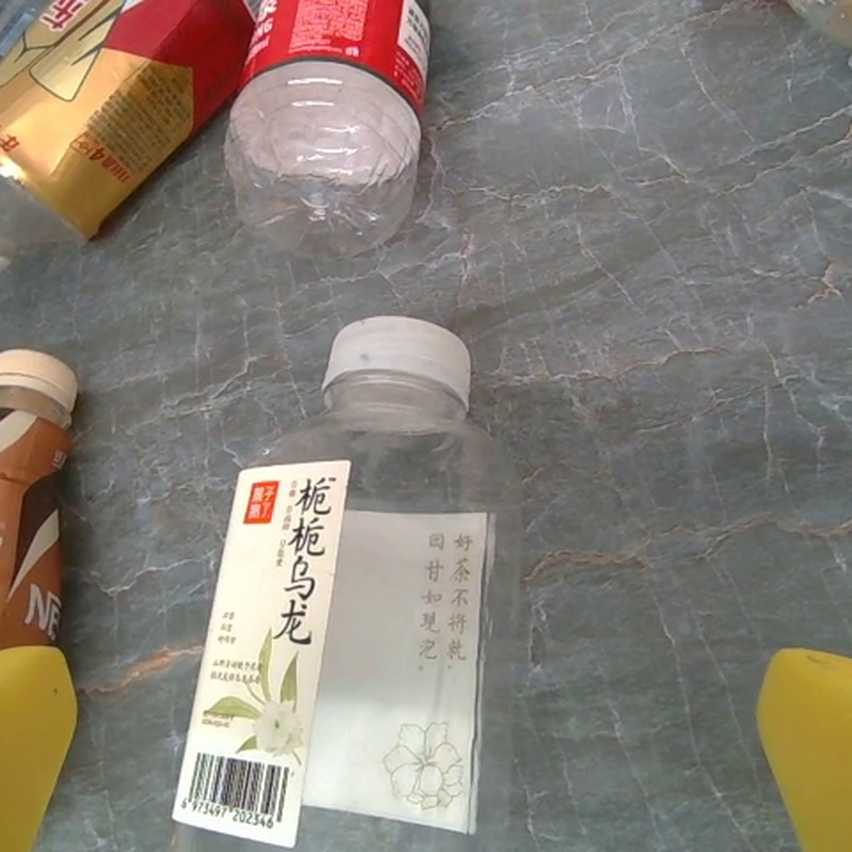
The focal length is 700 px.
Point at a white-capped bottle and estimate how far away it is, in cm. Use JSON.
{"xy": [348, 719], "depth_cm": 15.5}
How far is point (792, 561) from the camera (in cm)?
16.7
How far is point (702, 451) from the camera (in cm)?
18.4
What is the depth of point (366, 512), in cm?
16.2
